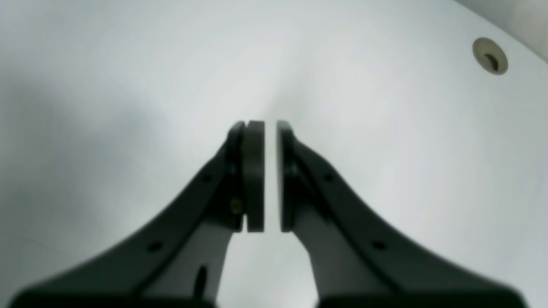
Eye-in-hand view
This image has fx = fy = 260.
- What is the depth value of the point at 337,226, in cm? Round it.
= 7
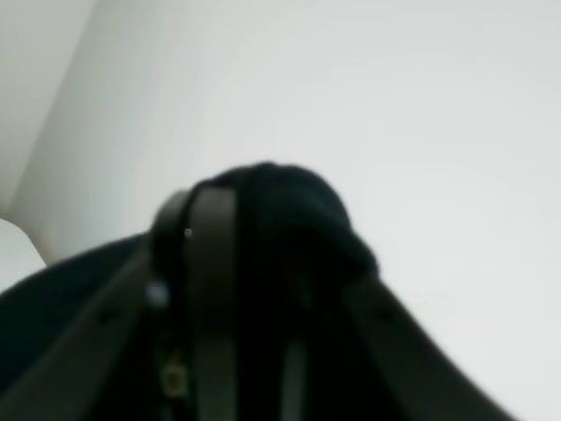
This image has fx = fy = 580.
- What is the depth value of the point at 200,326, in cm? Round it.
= 10
